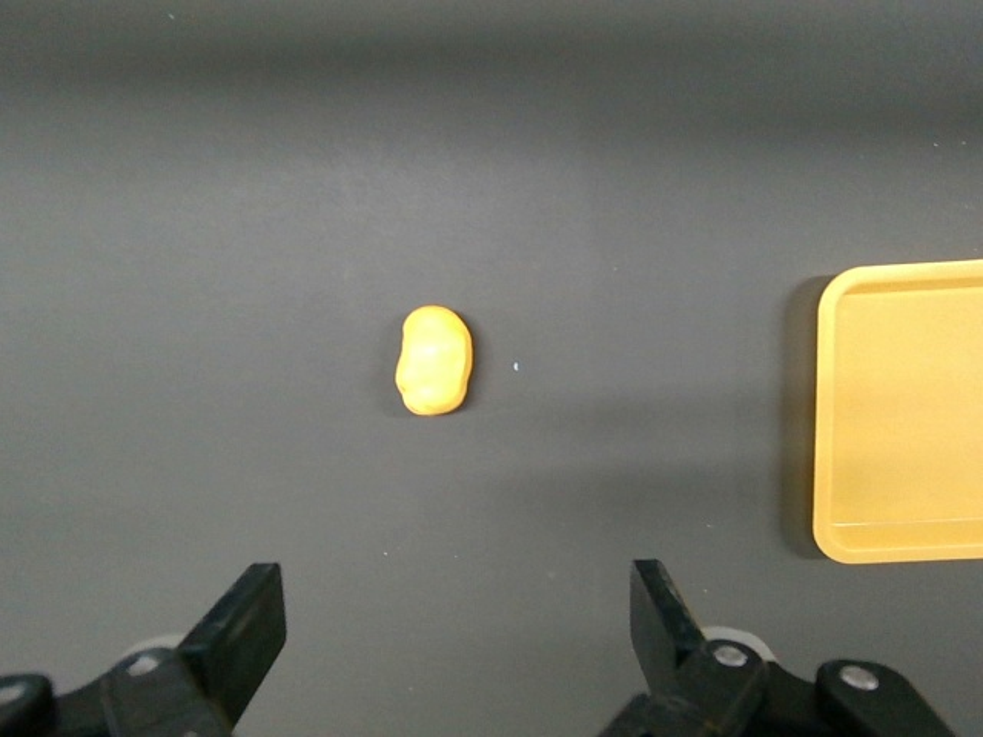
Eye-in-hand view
The arm's lateral step to align the jaws with the yellow potato at (435, 360) is 0.041m left.
The along-axis distance from the fingertips to the yellow potato at (435, 360) works out to 0.336m.
